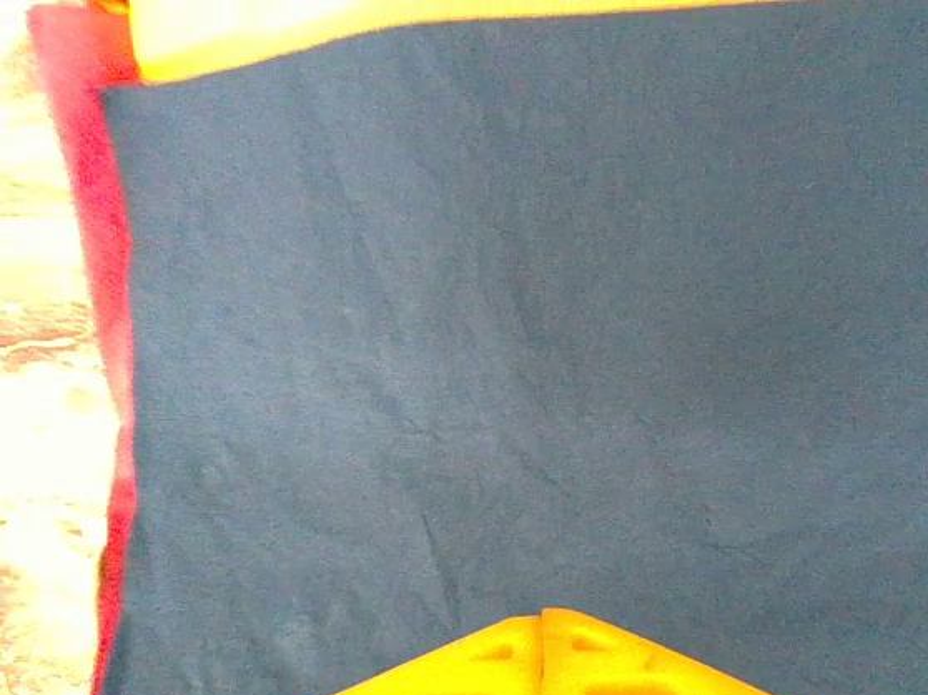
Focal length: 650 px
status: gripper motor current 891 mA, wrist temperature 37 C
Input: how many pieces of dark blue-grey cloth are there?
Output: just one
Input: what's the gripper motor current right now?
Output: the gripper motor current is 891 mA.
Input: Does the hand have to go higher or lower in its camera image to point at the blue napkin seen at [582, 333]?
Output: up
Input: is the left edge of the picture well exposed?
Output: no, it's badly overexposed and looks washed out to near white.
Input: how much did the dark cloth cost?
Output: i can't tell its price from a photo.
